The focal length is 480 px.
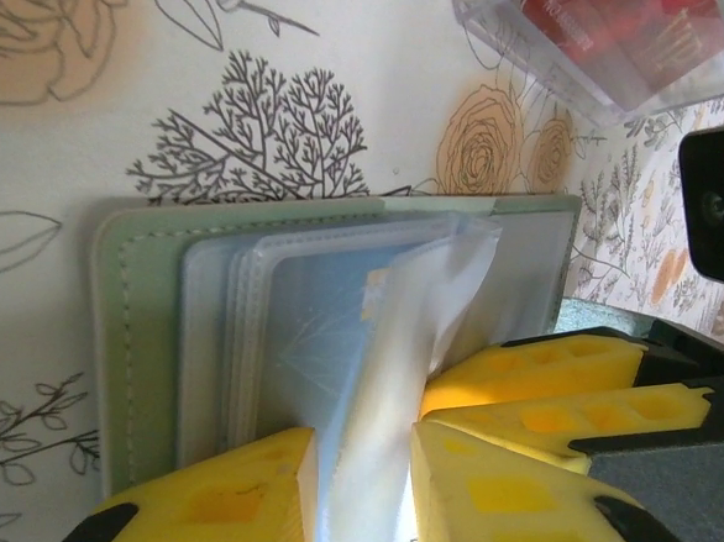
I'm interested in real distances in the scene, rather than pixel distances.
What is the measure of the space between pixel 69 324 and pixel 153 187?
2.3 cm

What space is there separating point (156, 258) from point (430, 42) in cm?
7.2

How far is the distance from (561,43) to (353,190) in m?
0.068

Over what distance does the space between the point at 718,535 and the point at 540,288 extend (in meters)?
0.090

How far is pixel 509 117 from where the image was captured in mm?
132

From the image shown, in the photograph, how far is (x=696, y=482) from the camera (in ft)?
0.298

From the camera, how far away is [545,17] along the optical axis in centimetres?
10.9

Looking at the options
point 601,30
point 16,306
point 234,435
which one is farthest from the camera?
point 601,30

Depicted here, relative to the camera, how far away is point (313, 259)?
8.4 centimetres

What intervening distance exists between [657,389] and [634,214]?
155mm

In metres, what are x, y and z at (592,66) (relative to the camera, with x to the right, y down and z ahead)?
(0.064, -0.057, 0.133)

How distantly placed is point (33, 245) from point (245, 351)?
3.4 cm

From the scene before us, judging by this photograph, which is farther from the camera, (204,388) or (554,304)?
(554,304)

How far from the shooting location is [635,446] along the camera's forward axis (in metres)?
0.092

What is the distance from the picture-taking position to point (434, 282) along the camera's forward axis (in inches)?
4.45

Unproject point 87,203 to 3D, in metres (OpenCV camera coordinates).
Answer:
(-0.037, -0.009, 0.065)

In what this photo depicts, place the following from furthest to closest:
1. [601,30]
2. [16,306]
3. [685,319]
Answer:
1. [685,319]
2. [601,30]
3. [16,306]

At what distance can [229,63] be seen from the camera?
73 millimetres

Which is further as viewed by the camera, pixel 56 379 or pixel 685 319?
pixel 685 319

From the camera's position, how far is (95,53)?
6.0cm

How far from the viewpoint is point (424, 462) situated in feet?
0.255

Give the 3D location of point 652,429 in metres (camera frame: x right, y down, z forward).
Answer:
(0.059, 0.032, 0.097)

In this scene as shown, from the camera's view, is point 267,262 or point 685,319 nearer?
point 267,262
